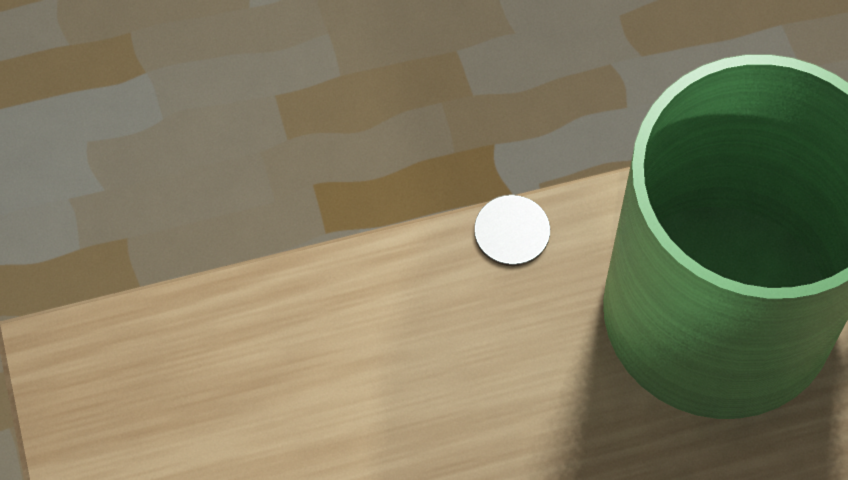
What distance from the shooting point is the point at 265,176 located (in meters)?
1.616

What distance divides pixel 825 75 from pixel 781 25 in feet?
3.822

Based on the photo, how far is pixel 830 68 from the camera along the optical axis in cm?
165.6

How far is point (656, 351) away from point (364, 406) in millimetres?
93

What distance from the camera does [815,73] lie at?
0.535 metres

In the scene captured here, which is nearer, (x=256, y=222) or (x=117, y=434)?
(x=117, y=434)

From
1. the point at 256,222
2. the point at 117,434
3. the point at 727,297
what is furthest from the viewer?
the point at 256,222

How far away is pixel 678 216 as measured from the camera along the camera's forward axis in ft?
2.032

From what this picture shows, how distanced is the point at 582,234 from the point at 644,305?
72 mm

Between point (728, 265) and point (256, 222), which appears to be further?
point (256, 222)

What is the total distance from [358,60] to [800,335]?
115.0 centimetres

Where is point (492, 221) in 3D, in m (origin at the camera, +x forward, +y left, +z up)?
(0.621, -0.022, 0.006)

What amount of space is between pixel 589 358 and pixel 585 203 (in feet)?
0.176

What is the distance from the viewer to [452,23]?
167.6 cm

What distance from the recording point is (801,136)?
1.855ft

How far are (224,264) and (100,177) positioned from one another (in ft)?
0.437

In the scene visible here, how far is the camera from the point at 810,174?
57.9cm

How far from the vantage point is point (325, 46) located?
1.667m

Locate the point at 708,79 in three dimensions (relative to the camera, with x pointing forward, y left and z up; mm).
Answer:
(538, -79, 45)

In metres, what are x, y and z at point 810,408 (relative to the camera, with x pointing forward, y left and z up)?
(0.597, -0.119, -0.052)

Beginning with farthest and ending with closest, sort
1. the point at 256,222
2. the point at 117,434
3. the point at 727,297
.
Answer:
the point at 256,222 > the point at 117,434 > the point at 727,297

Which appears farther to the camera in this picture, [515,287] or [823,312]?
[515,287]

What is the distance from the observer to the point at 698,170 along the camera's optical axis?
594mm
